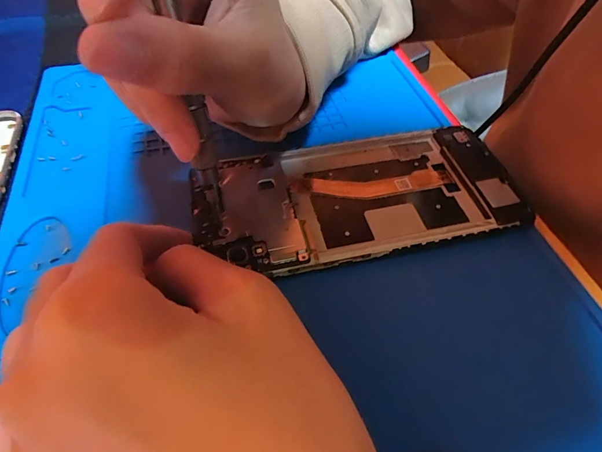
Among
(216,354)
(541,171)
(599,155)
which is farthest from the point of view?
(541,171)

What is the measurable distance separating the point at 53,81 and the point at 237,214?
0.165 meters

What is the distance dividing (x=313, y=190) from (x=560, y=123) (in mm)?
188

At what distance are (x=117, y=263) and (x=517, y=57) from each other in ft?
1.169

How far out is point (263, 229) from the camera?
0.160m

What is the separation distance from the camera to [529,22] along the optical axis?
28.5 cm

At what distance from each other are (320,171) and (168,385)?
0.432ft

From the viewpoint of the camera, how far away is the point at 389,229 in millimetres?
167

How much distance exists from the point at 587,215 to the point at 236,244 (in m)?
0.220

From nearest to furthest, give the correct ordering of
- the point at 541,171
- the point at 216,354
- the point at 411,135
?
the point at 216,354, the point at 411,135, the point at 541,171

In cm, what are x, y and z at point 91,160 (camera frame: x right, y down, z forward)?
(-10.9, -3.4, 19.7)

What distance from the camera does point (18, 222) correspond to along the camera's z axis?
16.6cm

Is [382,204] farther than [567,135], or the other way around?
[567,135]

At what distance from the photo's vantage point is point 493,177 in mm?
182

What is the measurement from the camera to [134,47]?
0.088 m

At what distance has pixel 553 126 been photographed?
10.15 inches

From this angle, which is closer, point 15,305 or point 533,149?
point 15,305

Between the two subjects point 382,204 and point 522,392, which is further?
point 382,204

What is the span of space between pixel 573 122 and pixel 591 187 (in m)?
0.043

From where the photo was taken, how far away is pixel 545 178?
26.7cm

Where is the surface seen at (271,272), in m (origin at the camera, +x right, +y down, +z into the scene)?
(-0.012, 0.019, 0.151)

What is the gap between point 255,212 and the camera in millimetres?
166

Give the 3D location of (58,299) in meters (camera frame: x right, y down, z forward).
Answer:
(-0.051, 0.016, 0.080)
